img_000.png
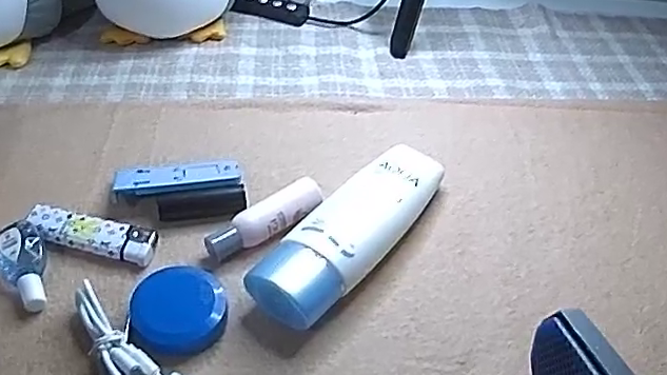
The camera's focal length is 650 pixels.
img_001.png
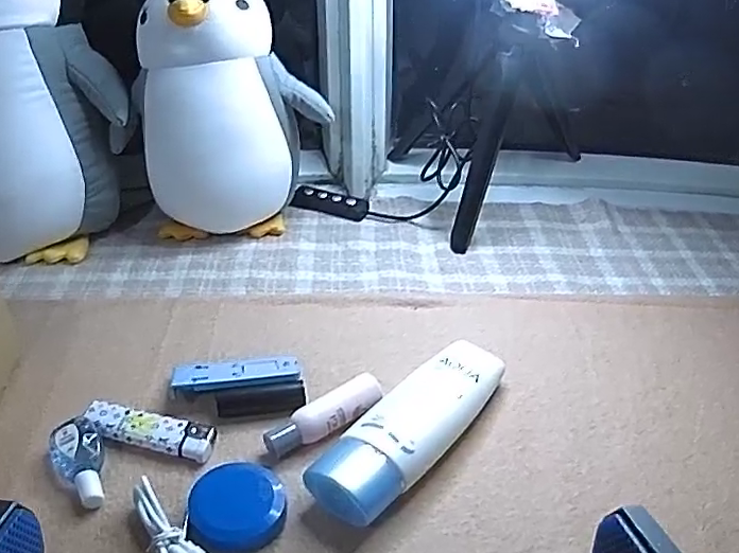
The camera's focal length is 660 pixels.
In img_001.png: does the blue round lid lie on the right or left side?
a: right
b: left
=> b: left
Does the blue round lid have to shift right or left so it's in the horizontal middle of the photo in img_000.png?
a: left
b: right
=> b: right
